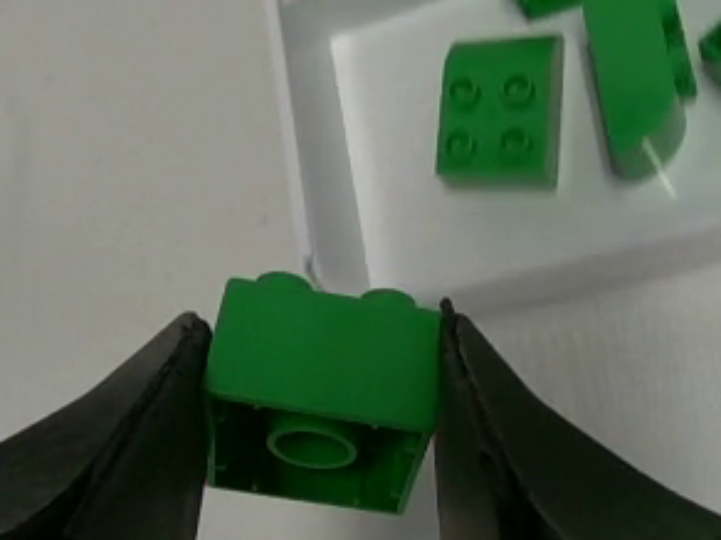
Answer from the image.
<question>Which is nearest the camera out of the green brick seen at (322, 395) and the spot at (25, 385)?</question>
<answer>the green brick seen at (322, 395)</answer>
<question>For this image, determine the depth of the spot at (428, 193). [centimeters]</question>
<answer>30.2 centimeters</answer>
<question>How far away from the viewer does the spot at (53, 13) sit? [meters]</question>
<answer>0.385 meters</answer>
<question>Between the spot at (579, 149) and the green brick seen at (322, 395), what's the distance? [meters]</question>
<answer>0.176 meters</answer>
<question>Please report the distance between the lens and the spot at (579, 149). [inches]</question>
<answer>11.2 inches</answer>
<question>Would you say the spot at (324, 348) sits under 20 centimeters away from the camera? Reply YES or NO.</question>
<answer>YES</answer>
